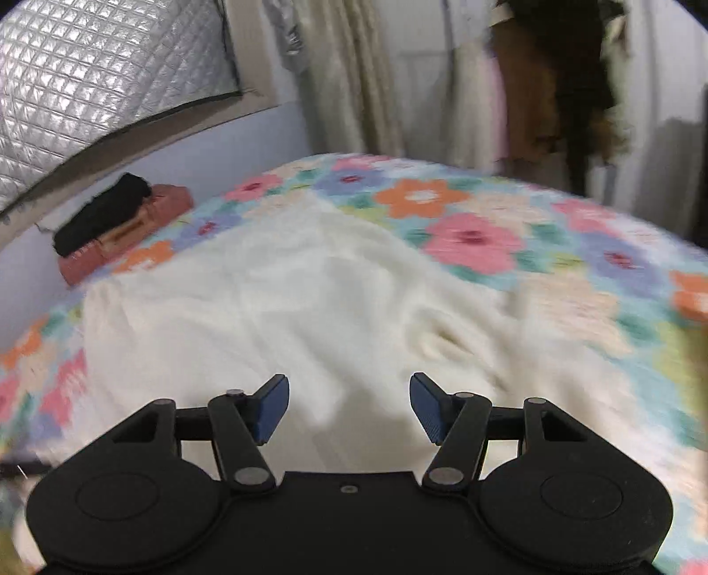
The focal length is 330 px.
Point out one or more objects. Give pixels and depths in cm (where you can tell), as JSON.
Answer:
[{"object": "quilted silver panel", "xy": [89, 75]}, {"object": "flowered bedspread", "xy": [553, 266], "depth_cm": 38.7}, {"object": "reddish box", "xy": [133, 230], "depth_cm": 70.6}]

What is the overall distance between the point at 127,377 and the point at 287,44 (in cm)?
126.5

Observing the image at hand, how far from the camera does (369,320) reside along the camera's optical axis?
34.3cm

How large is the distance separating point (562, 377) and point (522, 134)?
77.8 centimetres

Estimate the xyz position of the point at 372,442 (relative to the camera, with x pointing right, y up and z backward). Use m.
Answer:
(0.019, -0.108, -0.249)

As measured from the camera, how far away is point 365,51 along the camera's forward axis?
1000mm

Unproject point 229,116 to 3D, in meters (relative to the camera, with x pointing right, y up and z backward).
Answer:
(-0.447, 0.716, -1.037)

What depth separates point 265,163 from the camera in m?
1.239

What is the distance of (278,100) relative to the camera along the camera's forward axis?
1.158 metres

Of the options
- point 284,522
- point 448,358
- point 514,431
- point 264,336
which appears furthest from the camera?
point 264,336

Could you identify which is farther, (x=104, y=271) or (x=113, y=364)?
(x=104, y=271)

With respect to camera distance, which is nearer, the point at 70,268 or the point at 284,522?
the point at 284,522

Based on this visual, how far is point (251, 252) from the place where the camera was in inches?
19.44

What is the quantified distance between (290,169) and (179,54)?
0.609 meters

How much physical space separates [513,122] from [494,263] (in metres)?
0.621

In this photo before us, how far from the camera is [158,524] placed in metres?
0.039

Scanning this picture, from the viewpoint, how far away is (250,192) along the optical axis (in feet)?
2.473

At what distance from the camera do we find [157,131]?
860 millimetres
